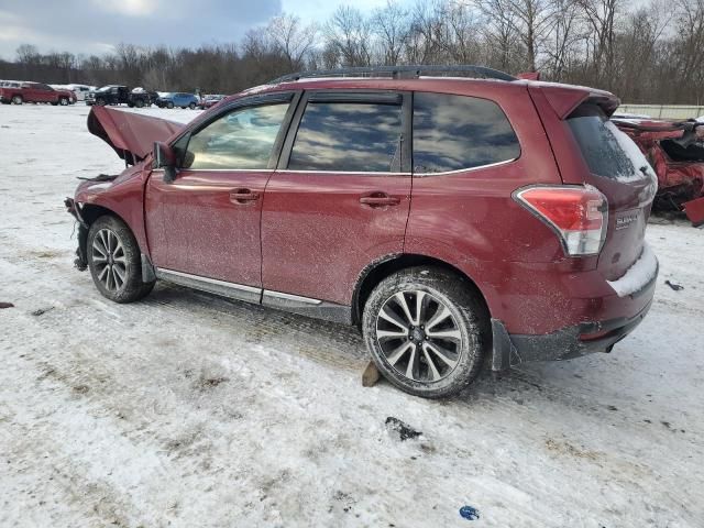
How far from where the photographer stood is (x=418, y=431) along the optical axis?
2754 millimetres

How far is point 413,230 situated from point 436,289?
352 mm

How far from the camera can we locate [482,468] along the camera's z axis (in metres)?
2.49

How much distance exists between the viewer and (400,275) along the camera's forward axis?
3025 millimetres

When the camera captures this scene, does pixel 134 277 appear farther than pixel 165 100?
No

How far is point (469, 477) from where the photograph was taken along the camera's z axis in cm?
242

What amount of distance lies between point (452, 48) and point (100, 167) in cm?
3483

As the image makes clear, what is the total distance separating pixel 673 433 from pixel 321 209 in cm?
230

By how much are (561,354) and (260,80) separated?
246 feet

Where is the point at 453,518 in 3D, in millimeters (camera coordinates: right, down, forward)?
(424, 1060, 2176)

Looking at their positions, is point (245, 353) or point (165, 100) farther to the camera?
point (165, 100)

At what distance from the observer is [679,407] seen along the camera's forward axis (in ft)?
9.97

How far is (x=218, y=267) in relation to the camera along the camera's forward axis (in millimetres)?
3760

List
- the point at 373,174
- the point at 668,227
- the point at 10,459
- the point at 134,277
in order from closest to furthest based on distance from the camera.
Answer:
1. the point at 10,459
2. the point at 373,174
3. the point at 134,277
4. the point at 668,227

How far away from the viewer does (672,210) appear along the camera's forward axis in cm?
848

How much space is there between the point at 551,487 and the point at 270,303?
2040 millimetres

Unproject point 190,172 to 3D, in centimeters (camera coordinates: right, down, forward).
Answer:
(-119, -68, 384)

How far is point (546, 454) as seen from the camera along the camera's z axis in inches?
102

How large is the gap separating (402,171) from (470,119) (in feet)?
1.50

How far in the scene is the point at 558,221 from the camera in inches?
98.9

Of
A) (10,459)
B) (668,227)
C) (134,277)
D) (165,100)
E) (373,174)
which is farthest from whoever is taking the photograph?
(165,100)

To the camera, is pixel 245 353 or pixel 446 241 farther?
pixel 245 353

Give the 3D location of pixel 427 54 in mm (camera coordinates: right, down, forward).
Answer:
(6293, -17502, 43656)
